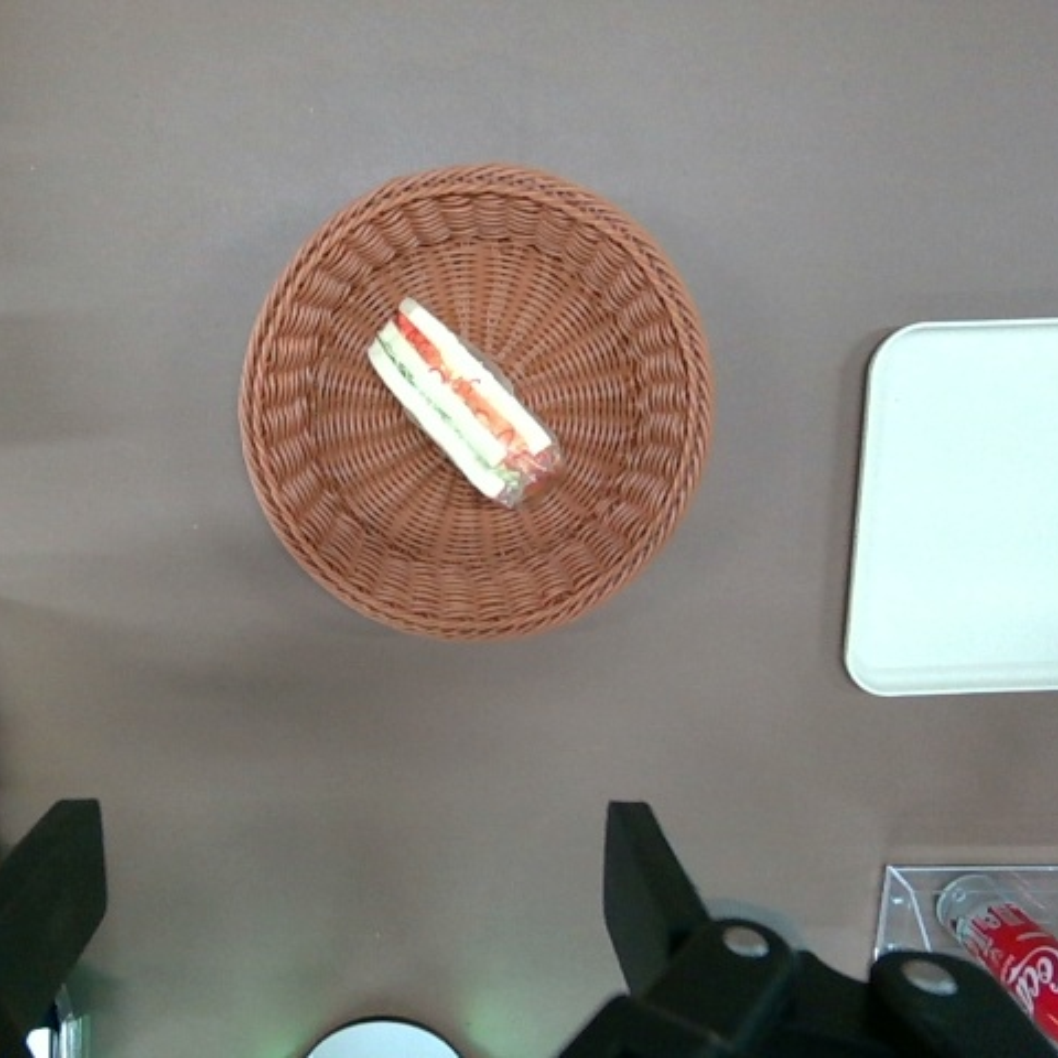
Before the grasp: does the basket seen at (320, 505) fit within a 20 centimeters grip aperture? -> No
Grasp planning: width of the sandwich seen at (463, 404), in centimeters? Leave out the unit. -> 5.1
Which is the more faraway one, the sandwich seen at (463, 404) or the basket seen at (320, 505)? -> basket
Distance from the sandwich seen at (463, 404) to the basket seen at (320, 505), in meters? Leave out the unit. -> 0.142
